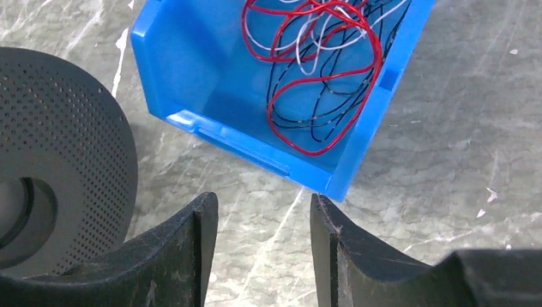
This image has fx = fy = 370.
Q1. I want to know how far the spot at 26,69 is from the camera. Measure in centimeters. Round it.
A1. 19

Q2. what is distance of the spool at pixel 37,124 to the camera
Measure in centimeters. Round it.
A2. 20

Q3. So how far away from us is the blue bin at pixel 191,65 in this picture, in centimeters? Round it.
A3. 27

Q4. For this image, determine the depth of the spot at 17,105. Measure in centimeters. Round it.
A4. 19

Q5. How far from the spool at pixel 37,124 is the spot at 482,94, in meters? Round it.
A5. 0.31

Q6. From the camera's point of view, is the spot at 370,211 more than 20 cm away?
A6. Yep

